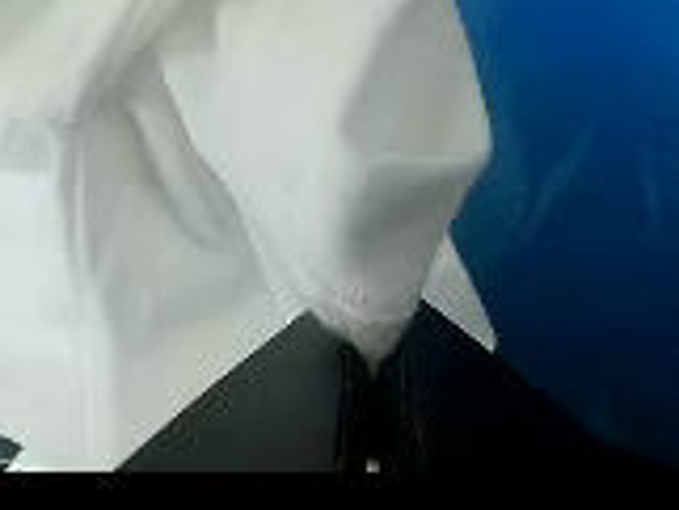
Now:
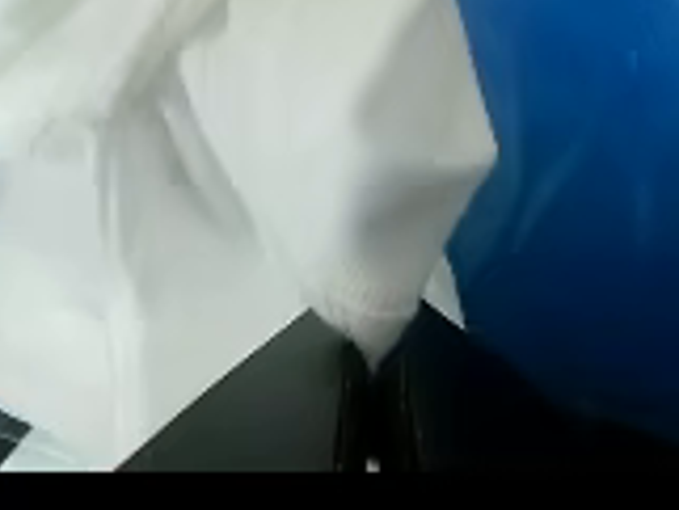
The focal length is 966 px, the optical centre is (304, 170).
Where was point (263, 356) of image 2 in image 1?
on the gripper
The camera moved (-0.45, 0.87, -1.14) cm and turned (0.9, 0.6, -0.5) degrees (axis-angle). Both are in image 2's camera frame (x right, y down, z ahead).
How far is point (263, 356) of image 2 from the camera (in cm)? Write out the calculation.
Same point in image 1: it moves with the camera, so can't triangulate
Depth by eye ≈ 13.1 cm
